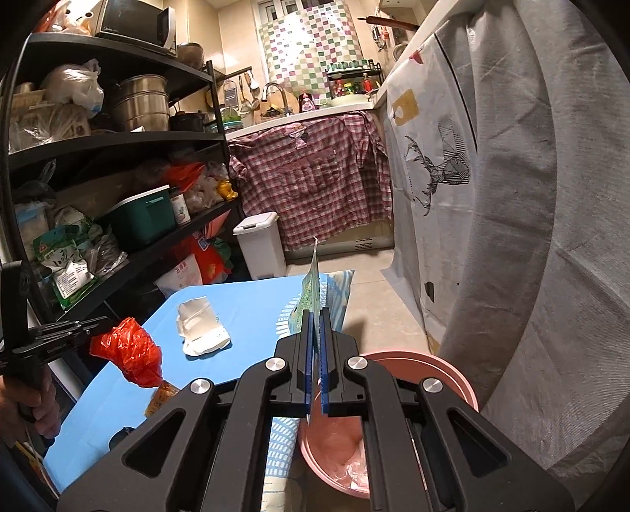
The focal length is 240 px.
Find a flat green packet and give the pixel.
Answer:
(311, 281)

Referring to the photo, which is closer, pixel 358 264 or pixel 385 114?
pixel 385 114

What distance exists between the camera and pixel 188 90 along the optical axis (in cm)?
96.7

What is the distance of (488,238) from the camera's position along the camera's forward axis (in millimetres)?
243

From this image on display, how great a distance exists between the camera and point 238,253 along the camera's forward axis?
136.3 centimetres

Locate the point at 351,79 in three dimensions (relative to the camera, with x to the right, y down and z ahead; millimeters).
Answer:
(257, -1258, 1346)

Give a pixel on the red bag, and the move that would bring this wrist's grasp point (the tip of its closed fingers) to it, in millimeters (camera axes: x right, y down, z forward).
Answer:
(129, 354), offset (-210, 72, 68)

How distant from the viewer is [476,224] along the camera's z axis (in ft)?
0.843

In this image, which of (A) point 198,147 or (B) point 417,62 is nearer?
(B) point 417,62

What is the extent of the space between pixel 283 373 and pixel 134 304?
33.62 inches

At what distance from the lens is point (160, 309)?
0.575m

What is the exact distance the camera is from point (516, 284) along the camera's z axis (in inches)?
8.63

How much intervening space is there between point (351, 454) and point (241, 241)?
1003 mm

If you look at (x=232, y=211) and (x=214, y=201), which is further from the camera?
(x=232, y=211)

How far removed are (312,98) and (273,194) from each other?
0.925 metres

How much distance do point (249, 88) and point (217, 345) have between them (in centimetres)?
187.7

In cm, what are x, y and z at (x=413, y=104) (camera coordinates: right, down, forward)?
(19.5, -30.5, 37.9)

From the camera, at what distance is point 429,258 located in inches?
21.62

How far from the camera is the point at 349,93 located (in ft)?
4.509
